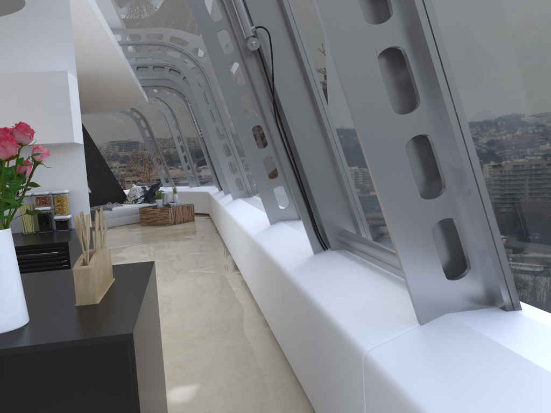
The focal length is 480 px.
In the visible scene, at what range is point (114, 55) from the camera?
6.66m

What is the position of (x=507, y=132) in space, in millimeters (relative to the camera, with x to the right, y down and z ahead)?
(642, -205, 1320)

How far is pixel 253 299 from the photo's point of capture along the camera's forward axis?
14.8 feet

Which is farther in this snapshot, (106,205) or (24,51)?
(106,205)

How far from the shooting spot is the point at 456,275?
1724 millimetres

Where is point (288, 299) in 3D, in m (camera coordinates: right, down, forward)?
(0.07, 0.55, 2.80)

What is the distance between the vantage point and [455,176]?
1602mm

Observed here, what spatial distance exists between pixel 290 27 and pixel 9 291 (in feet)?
6.60

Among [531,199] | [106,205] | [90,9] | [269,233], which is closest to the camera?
[531,199]

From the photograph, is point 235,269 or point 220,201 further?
point 220,201

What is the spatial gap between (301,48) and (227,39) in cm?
233

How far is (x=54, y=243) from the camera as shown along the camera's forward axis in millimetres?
3066

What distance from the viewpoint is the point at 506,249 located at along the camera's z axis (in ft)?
5.03

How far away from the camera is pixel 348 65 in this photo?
150cm

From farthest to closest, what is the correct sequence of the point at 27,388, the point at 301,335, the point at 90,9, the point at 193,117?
the point at 193,117
the point at 90,9
the point at 301,335
the point at 27,388

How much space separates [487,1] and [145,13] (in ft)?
18.4

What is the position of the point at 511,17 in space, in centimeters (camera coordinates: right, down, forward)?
(57, -46, 115)

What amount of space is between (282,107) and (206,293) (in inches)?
104

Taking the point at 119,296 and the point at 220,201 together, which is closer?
the point at 119,296

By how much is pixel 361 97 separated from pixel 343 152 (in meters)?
1.18

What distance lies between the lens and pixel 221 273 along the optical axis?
5.71 m

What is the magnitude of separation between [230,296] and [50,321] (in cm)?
334

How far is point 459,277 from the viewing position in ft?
5.42
